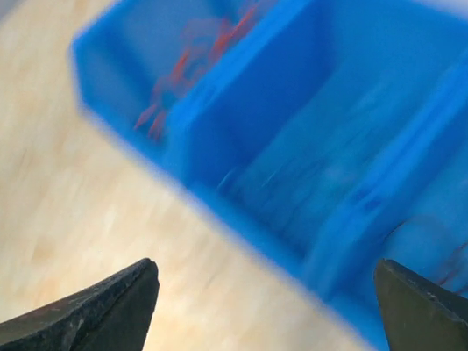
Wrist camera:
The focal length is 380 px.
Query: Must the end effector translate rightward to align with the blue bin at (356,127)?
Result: Yes.
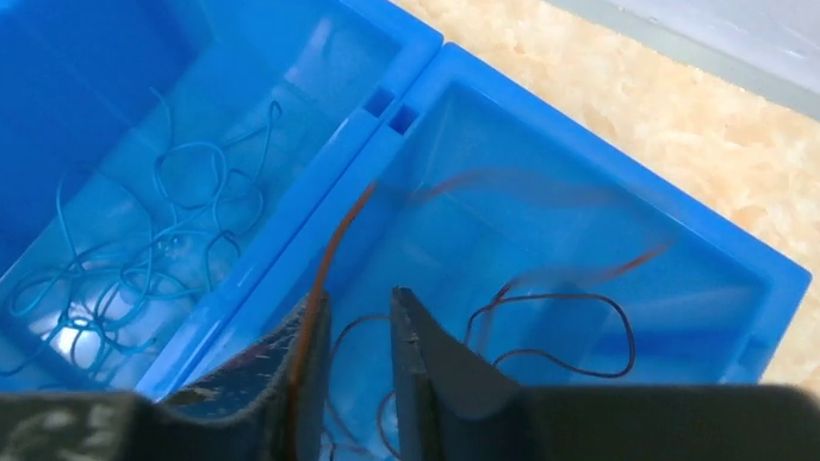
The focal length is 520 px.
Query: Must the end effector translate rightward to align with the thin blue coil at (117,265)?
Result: No.
